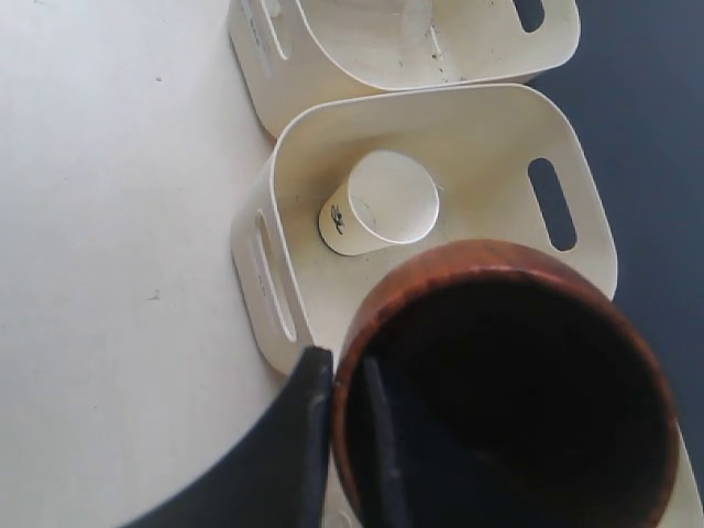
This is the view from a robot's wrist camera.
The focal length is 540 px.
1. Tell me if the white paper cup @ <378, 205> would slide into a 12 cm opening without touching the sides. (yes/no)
yes
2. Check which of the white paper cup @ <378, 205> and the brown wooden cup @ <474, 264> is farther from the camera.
the white paper cup
